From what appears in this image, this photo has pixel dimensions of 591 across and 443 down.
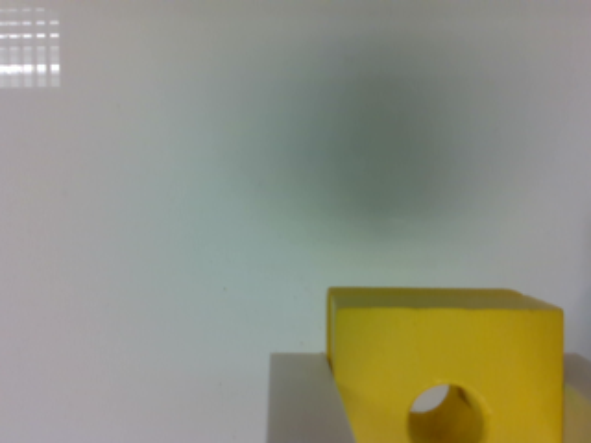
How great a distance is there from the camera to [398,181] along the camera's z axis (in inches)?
8.56

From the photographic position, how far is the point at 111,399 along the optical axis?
221mm

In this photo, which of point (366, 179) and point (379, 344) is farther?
point (366, 179)

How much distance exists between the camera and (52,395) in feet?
0.73

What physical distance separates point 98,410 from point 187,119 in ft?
0.39

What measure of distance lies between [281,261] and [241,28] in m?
0.09

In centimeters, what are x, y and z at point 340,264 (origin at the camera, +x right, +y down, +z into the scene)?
(1.7, 1.7, 21.9)

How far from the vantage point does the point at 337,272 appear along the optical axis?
21.9 centimetres

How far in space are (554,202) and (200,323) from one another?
0.14 m

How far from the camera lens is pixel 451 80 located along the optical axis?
0.21 metres

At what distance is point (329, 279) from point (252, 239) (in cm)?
3.4

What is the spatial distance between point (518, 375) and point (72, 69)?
18.6cm

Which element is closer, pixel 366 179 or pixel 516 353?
pixel 516 353

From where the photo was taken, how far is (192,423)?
0.728ft

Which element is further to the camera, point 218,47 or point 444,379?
point 218,47

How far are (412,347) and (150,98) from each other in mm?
147

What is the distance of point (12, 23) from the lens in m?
0.21

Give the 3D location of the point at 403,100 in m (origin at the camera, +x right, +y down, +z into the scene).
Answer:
(0.040, -0.046, 0.216)

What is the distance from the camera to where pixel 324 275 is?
0.719 feet

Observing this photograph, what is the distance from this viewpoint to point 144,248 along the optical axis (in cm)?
21.9

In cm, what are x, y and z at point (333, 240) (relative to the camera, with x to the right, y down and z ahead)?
(1.4, 0.8, 21.8)
